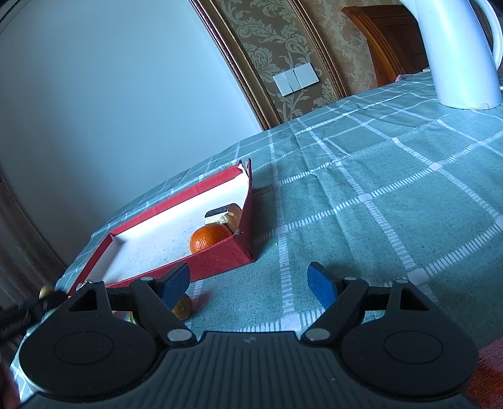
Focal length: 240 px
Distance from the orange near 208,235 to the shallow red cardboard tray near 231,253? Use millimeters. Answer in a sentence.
The vector from the shallow red cardboard tray near 231,253 to the orange near 208,235 has a length of 27 mm.
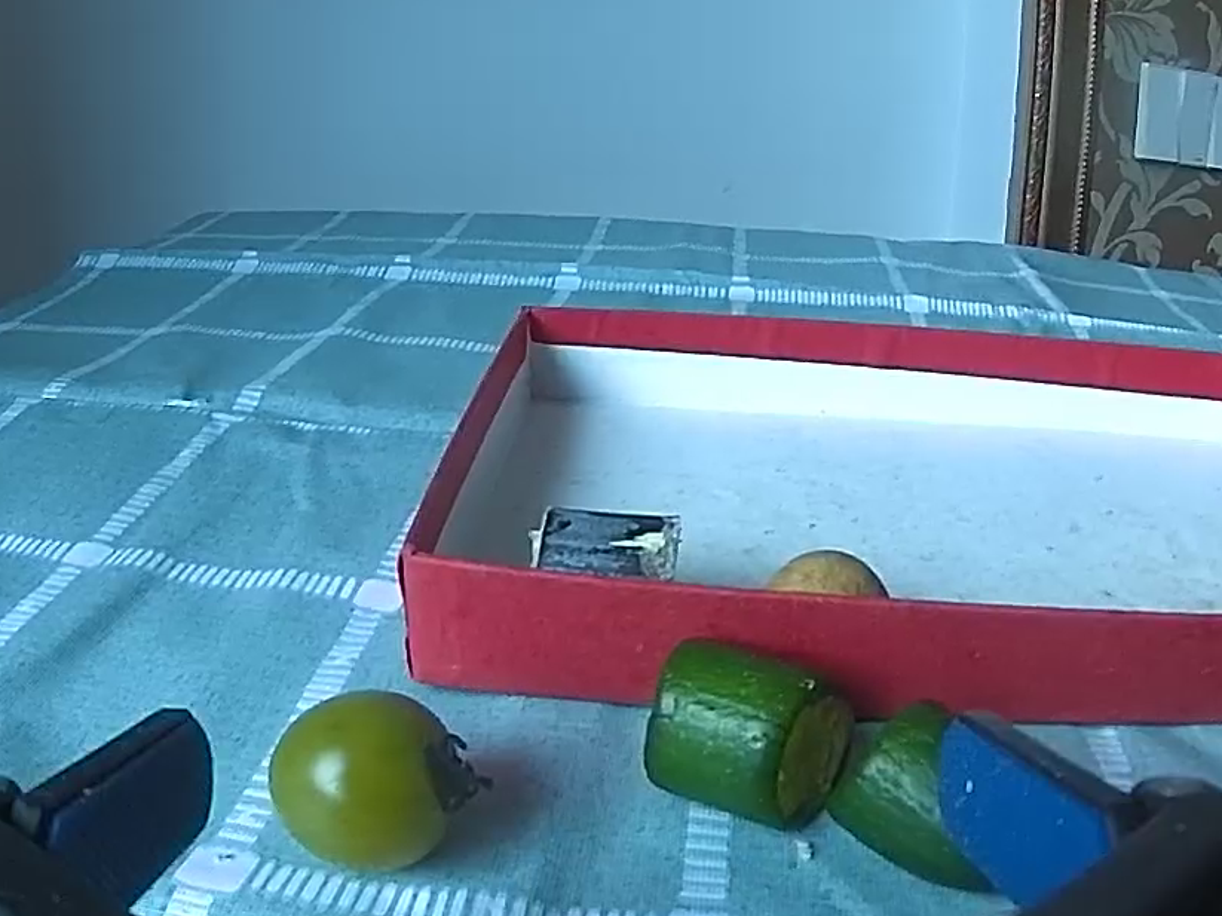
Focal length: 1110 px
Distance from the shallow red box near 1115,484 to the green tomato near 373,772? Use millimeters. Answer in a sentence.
The vector from the green tomato near 373,772 to the shallow red box near 1115,484 has a length of 278 mm.
